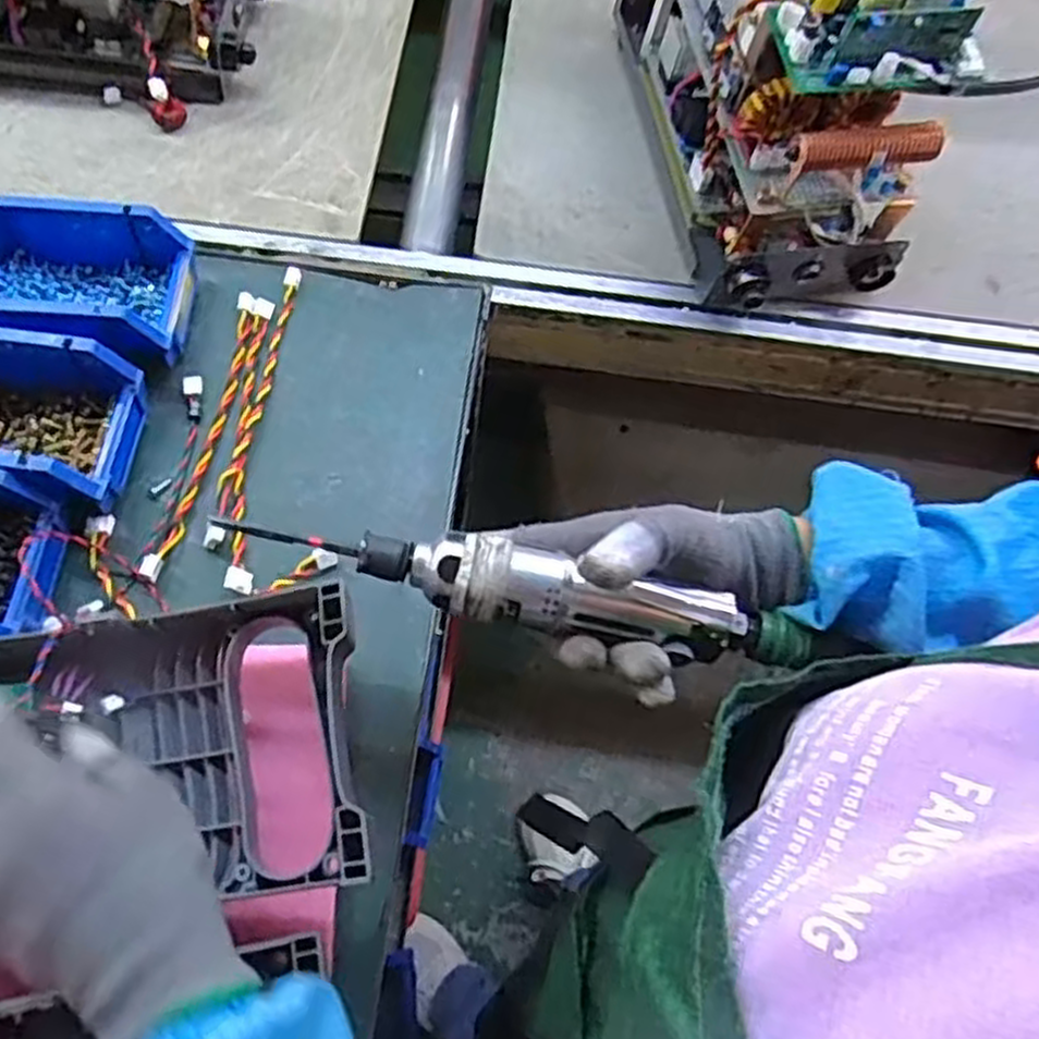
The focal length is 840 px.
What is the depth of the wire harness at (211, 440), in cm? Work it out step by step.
Edge pixels: (253, 299), (147, 583)
Real size ~ 21.8 cm
Size in pixels = sqrt((253 - 147)**2 + (583 - 299)**2) = 303 px
Distance from the camera = focal length * real size / size in pixels = 840 * 21.8 / 303 = 60.4 cm
